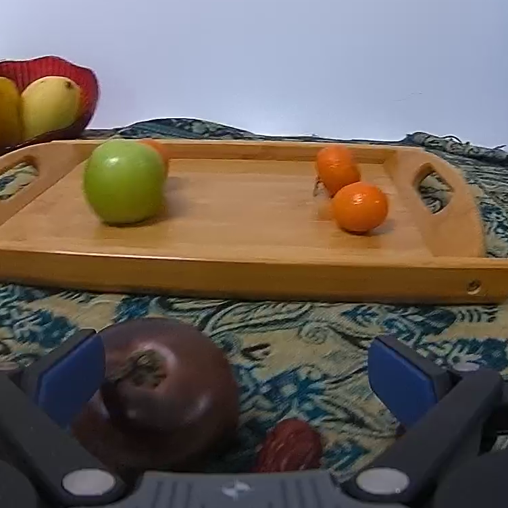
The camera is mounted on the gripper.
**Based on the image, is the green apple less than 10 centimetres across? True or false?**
True.

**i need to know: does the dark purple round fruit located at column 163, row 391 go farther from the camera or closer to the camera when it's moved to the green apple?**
Farther.

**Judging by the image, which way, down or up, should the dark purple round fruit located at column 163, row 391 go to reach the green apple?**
Up.

